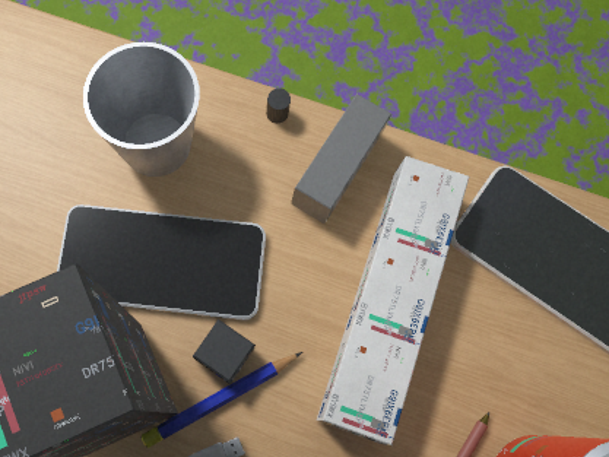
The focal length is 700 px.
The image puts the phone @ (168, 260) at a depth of 491 mm.
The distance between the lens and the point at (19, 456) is 266 mm.
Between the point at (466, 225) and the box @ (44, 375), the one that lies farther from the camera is the point at (466, 225).
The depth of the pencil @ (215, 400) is 468 mm.
